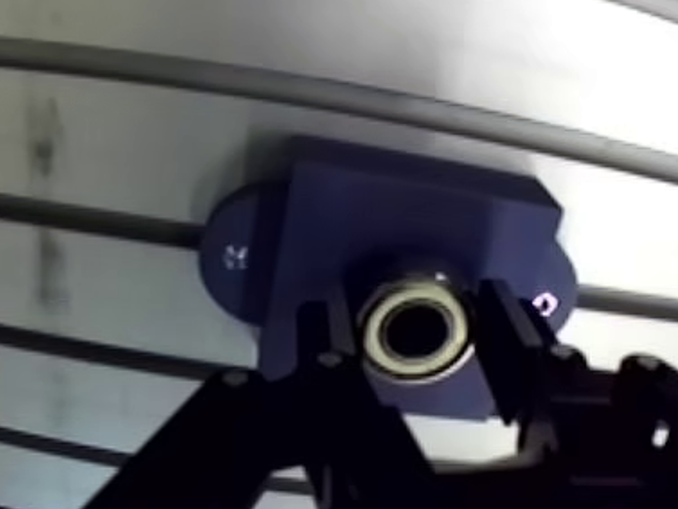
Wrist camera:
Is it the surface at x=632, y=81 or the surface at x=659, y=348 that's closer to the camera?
surface at x=632, y=81
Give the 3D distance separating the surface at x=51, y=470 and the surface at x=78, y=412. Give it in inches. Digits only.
1.5
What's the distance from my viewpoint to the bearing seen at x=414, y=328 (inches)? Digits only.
7.1
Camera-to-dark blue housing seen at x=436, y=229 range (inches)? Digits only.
7.2
